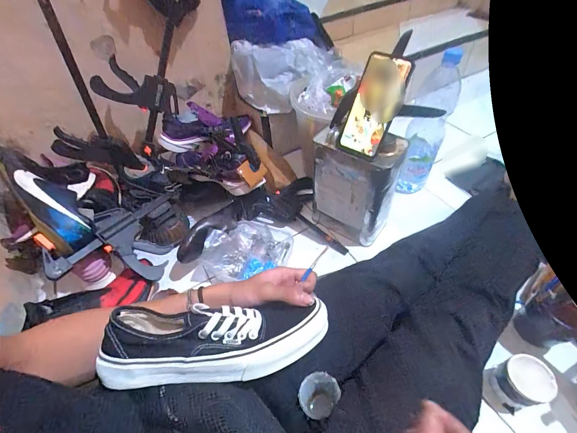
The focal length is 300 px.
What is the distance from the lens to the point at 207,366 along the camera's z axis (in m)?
0.311

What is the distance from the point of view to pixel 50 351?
0.351 m

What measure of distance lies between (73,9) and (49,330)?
0.616 m

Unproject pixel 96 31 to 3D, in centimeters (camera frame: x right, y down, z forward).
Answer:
(-41.2, -39.9, 64.7)

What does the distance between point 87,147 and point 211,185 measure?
30.1 centimetres

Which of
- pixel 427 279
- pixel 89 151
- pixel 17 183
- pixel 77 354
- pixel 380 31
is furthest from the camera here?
pixel 380 31

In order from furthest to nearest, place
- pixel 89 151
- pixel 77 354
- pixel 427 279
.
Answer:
pixel 89 151, pixel 427 279, pixel 77 354

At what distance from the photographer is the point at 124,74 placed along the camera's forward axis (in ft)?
2.129

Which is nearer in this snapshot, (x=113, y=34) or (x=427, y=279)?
(x=427, y=279)

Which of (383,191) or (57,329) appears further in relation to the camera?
(383,191)

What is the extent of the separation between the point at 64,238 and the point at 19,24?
1.319 ft

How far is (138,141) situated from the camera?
85.2 centimetres

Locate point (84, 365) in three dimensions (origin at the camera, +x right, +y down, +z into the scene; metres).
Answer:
(-0.242, 0.177, 0.357)

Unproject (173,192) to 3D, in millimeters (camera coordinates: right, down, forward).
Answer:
(-272, -57, 712)

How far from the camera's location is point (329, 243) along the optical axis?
2.280ft

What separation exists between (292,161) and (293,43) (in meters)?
0.334

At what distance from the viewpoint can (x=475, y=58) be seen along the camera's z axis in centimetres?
120.0

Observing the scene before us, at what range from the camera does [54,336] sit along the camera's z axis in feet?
1.172

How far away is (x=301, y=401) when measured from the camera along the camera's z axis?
0.380 metres

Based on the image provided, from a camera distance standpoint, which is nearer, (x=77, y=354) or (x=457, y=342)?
(x=77, y=354)

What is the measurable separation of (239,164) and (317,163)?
163 millimetres

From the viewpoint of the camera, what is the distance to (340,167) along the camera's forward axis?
59.6cm

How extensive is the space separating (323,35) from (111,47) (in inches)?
33.42
